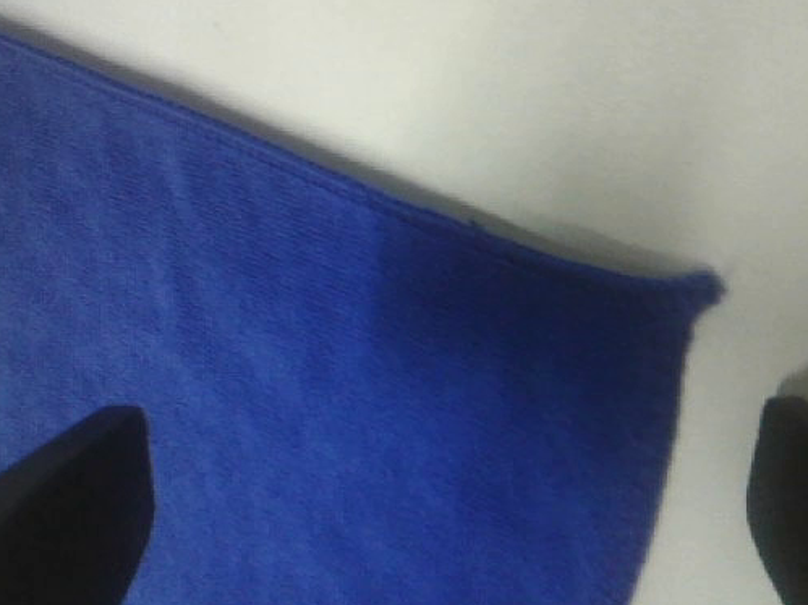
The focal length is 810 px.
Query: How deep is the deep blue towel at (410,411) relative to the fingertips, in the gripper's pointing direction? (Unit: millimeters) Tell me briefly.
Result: About 38 millimetres.
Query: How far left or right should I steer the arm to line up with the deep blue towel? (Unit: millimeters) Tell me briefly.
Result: Maybe 7 millimetres to the left.
